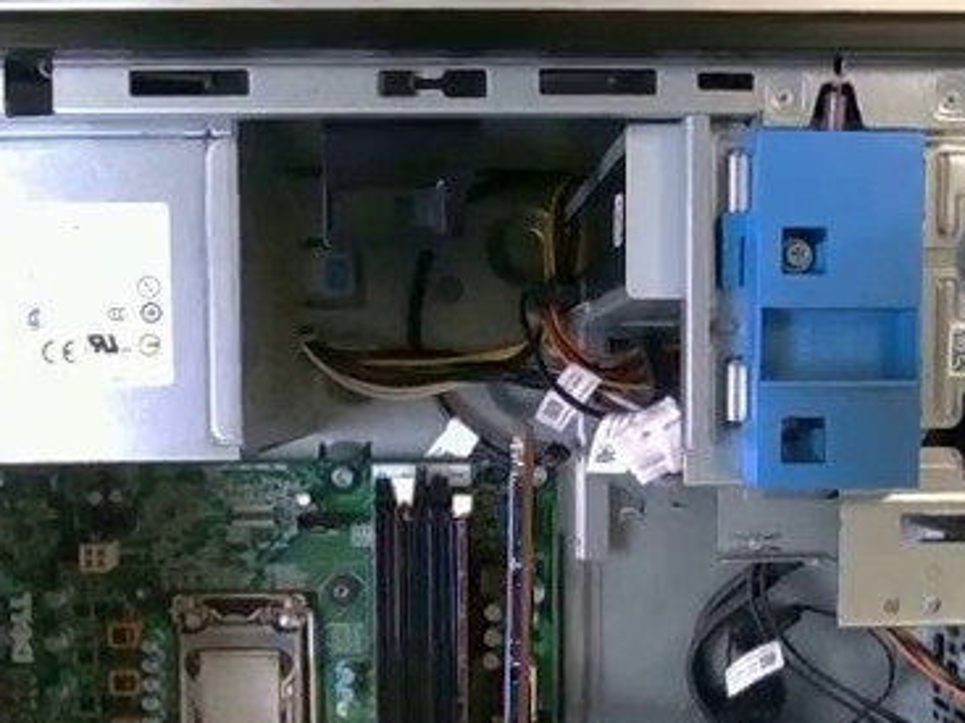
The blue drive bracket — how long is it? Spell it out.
Eight centimetres.
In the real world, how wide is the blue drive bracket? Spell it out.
Four centimetres.
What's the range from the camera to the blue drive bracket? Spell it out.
Twenty-four centimetres.
